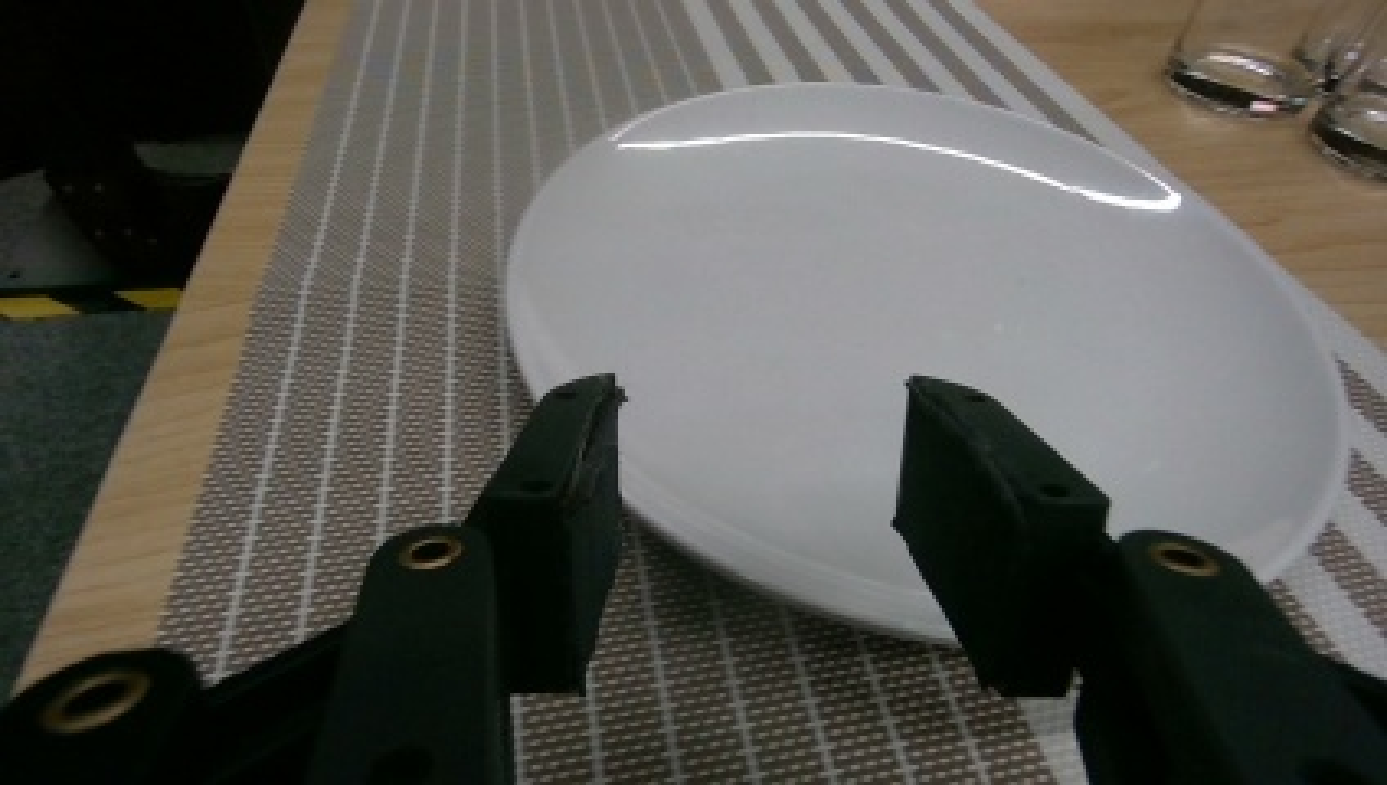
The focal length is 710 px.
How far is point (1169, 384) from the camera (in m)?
0.177
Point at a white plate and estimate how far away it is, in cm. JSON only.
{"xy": [812, 240], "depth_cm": 21.1}
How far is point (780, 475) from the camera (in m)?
0.154
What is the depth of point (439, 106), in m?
0.263
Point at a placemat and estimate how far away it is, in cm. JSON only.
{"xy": [744, 695], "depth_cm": 12.8}
